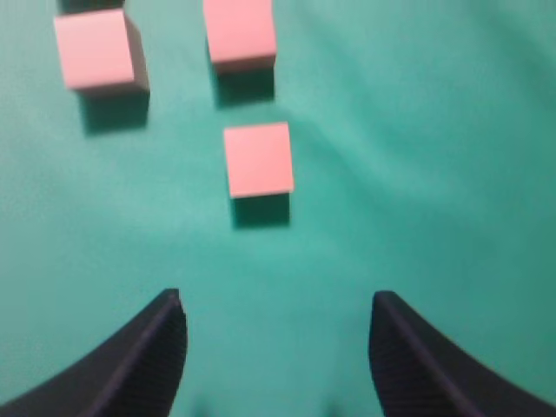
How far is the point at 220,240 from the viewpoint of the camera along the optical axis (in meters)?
0.226

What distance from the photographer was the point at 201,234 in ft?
0.740

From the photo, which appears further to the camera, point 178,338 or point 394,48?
point 394,48

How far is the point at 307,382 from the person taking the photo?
9.19 inches

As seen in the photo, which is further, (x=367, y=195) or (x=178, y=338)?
(x=367, y=195)

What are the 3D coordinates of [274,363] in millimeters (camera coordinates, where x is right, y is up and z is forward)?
(-3, -93, 232)

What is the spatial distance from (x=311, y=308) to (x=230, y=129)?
10.6cm

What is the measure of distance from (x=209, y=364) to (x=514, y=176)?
0.636 feet

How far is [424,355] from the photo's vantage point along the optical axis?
3.30 inches

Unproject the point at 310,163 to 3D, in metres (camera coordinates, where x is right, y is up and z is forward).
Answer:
(0.016, 0.015, 0.227)

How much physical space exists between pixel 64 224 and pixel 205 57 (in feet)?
0.368

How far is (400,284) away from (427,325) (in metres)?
0.142

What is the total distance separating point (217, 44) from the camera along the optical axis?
192 millimetres

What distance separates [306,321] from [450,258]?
8.6 cm

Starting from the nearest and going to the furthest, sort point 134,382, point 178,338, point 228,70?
point 134,382, point 178,338, point 228,70

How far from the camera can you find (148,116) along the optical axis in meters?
0.220

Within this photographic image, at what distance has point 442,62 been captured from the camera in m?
0.228

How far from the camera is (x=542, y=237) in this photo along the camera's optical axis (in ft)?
0.775

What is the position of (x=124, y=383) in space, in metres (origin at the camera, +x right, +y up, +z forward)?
(-0.027, -0.034, 0.076)

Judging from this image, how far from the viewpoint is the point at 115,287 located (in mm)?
224

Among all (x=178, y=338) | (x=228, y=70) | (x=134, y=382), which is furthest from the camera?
(x=228, y=70)

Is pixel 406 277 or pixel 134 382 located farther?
pixel 406 277

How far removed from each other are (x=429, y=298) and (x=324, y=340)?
0.203ft
